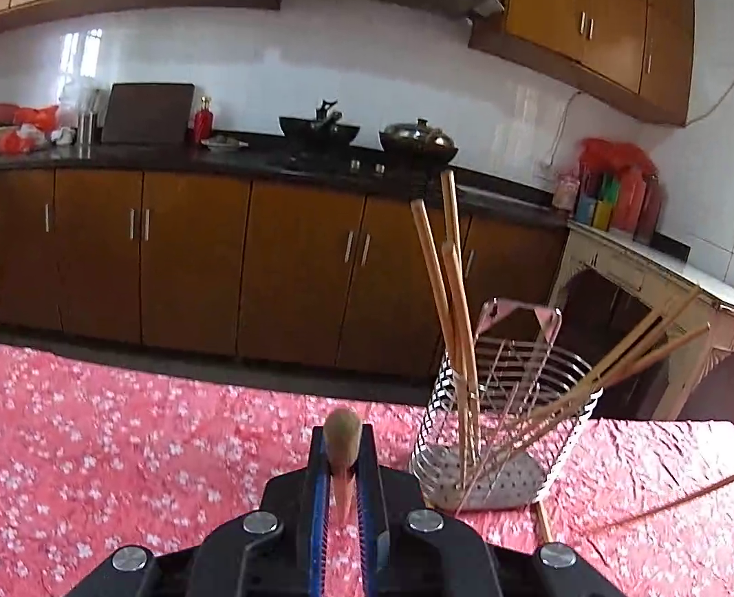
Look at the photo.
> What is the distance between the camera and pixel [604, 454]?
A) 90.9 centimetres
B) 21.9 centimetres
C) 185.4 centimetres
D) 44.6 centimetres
D
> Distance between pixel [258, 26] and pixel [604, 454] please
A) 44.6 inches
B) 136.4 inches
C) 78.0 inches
C
